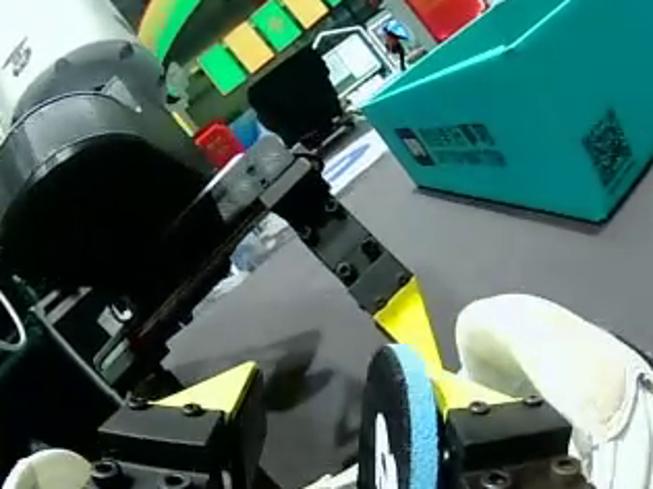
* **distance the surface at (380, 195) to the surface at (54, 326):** 175.2 centimetres
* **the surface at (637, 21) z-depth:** 24.0 centimetres
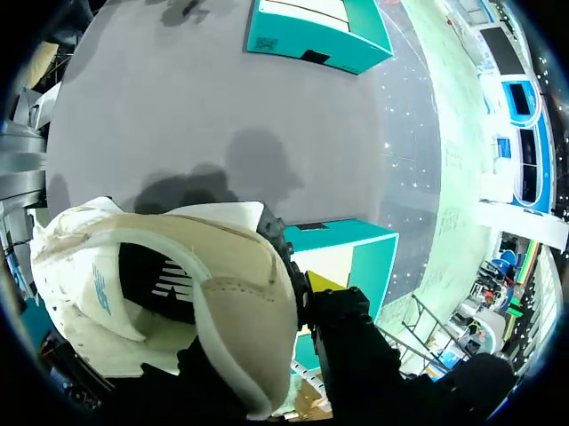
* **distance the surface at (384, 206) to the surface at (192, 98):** 55.5 centimetres
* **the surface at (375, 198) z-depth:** 47.7 centimetres
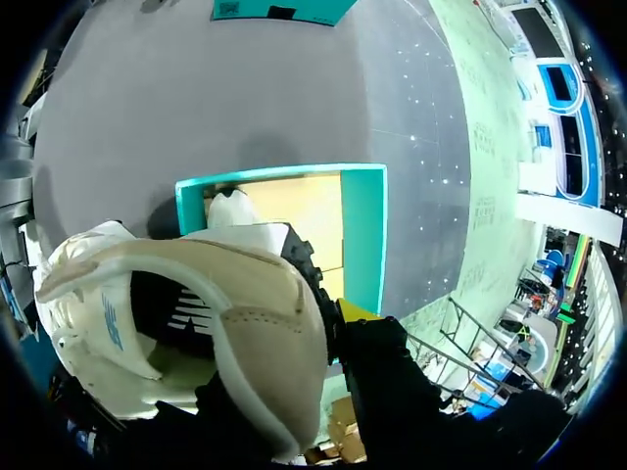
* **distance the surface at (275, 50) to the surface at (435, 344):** 338.6 centimetres
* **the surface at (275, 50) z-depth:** 32.2 centimetres
